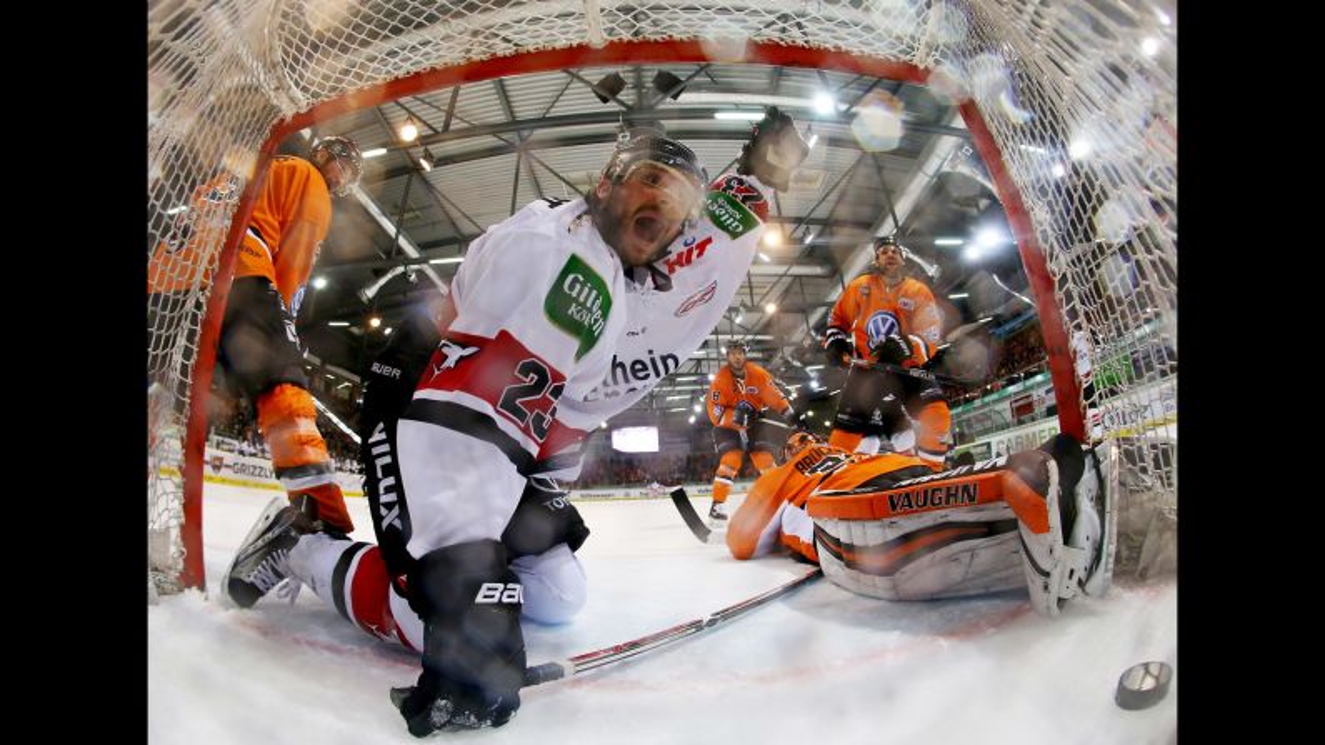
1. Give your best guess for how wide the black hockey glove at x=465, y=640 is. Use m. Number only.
0.17
